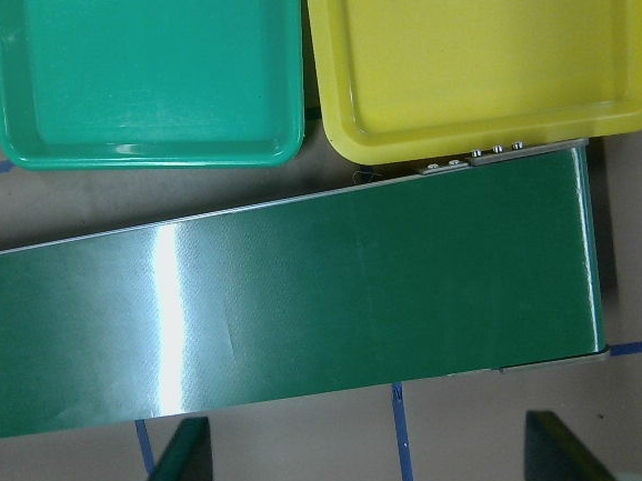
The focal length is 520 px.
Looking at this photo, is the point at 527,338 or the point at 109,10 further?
the point at 109,10

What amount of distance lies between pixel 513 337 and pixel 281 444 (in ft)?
0.787

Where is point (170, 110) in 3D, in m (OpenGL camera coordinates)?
(-0.126, 0.109, -0.433)

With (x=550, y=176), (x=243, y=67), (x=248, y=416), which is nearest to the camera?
(x=550, y=176)

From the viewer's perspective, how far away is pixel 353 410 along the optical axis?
0.471m

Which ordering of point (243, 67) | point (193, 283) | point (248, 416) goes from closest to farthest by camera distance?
point (193, 283) < point (243, 67) < point (248, 416)

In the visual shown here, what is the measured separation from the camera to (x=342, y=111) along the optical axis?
400 millimetres

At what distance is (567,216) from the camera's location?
1.182 feet

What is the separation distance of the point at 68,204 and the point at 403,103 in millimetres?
303

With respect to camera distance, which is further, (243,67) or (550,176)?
(243,67)

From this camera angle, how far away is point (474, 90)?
1.352 ft

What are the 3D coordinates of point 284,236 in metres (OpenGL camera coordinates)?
(-0.026, 0.003, -0.378)

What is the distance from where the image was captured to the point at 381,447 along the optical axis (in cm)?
47.6

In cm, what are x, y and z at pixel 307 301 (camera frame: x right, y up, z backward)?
(-1.0, -4.5, -38.4)

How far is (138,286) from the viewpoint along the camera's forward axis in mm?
393

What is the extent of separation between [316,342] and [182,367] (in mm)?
106

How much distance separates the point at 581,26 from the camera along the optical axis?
0.397 metres

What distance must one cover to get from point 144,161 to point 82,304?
0.122 m

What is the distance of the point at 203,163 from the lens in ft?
1.362

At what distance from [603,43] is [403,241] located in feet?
0.734

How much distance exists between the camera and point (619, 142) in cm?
41.3

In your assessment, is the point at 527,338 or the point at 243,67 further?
the point at 243,67

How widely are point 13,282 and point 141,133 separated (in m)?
0.154
